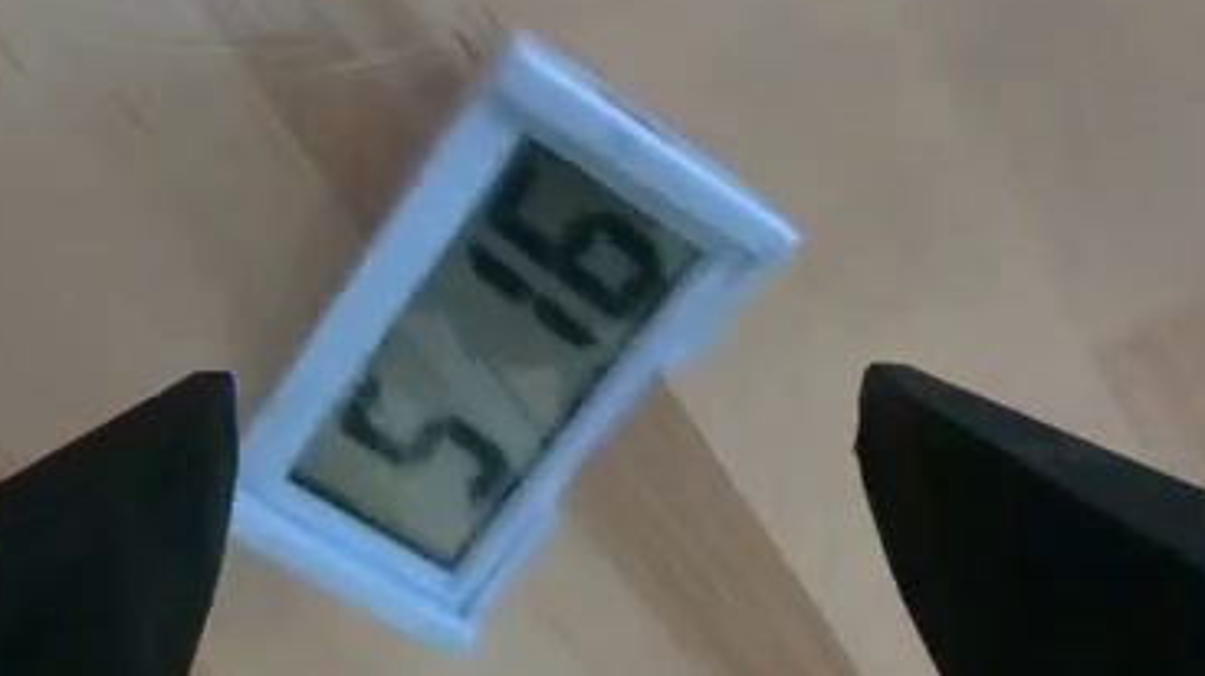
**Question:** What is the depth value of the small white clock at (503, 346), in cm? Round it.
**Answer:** 12 centimeters

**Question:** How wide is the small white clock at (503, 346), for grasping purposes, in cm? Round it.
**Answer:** 3 centimeters

